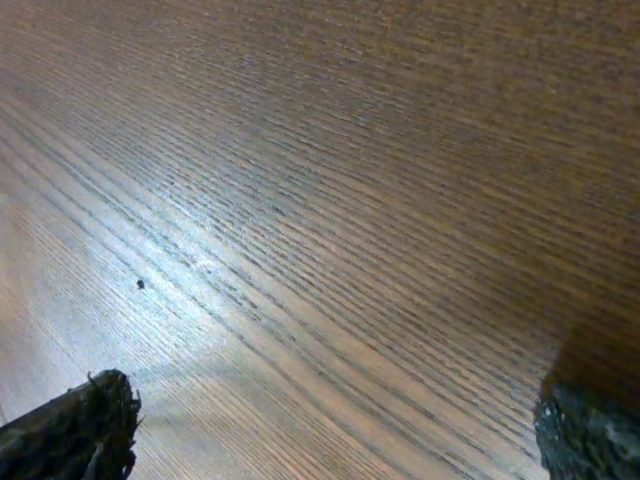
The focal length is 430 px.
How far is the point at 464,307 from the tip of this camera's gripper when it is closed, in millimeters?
39

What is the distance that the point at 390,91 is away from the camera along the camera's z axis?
114mm

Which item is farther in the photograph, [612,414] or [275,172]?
[275,172]

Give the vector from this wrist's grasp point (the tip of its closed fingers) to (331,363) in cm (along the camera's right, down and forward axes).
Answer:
(-0.1, 0.3, 3.8)

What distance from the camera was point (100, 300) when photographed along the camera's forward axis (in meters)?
0.203

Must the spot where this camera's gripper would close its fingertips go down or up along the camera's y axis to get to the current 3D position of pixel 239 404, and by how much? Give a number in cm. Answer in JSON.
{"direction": "down", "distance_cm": 2.5}

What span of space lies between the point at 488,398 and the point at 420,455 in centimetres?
2.7

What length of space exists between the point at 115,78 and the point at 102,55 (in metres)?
0.013

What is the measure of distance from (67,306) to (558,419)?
220 mm

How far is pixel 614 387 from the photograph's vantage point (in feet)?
0.297

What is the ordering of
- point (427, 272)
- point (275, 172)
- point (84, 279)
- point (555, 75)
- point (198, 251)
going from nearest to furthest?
point (555, 75)
point (427, 272)
point (275, 172)
point (198, 251)
point (84, 279)

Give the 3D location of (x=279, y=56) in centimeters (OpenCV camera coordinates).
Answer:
(-1.2, -5.6, 13.3)

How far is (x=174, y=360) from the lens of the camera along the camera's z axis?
17.6 centimetres

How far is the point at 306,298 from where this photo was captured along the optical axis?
136 millimetres

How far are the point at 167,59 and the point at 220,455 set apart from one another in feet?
0.491

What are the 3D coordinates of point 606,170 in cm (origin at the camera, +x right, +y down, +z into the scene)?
(6.0, -1.5, 8.8)

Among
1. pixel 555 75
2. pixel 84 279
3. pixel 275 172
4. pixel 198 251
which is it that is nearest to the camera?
pixel 555 75

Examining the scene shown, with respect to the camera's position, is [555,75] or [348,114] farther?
[348,114]

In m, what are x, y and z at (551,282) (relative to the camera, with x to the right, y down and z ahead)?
(0.053, 0.010, 0.096)

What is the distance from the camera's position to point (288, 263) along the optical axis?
0.453ft

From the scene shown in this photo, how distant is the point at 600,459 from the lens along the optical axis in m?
0.073

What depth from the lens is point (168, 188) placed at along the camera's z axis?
168mm

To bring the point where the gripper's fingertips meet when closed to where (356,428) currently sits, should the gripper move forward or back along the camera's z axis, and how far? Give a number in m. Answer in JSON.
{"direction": "forward", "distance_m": 0.035}

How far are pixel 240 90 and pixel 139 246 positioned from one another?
0.080 metres

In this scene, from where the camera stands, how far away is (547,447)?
0.093 meters

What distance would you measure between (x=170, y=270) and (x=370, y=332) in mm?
88

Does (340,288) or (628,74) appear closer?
(628,74)
